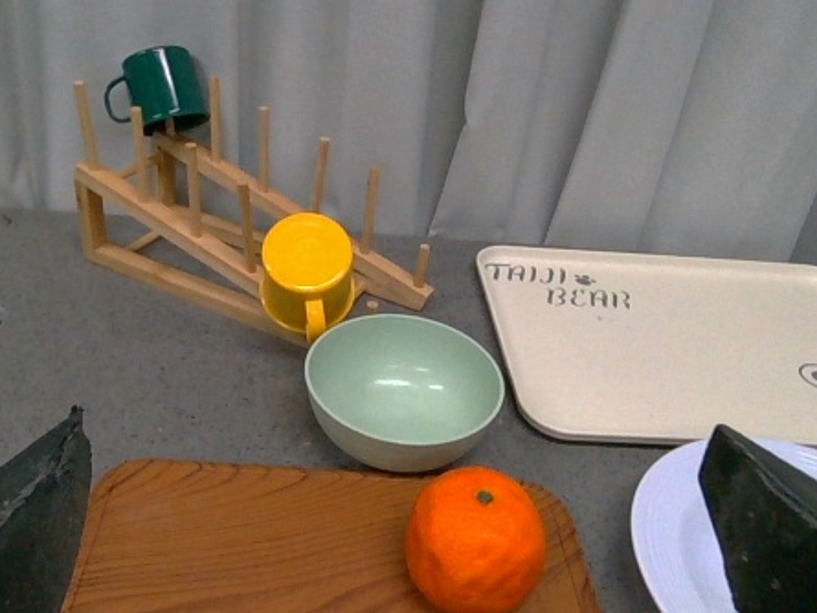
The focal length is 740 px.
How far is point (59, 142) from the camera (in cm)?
76.5
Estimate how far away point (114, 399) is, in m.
0.55
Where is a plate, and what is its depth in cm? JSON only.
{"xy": [676, 547], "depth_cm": 43.1}
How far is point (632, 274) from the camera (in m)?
0.76
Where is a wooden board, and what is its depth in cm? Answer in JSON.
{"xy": [243, 604], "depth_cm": 40.2}
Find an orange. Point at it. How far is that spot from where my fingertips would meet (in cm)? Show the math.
Where the fingertips would meet: at (396, 445), depth ≈ 10.2 cm
Orange: at (476, 544), depth ≈ 36.7 cm
Forward = object depth - fingertip depth = 36.7 - 10.2 = 26.5 cm
Right of the fingertips ≈ 6.7 cm
Down from the fingertips ≈ 9.8 cm
Total distance = √(forward² + right² + down²) = √(26.5² + 6.7² + 9.8²) = 29.0 cm
